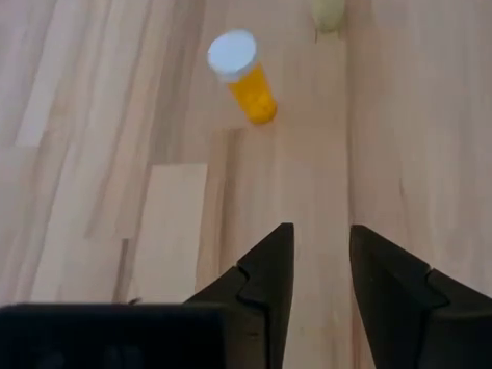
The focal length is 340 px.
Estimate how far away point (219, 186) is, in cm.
22.6
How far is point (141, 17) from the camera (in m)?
0.284
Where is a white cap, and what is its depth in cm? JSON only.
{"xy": [233, 50], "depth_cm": 18.0}
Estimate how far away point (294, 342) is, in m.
0.189
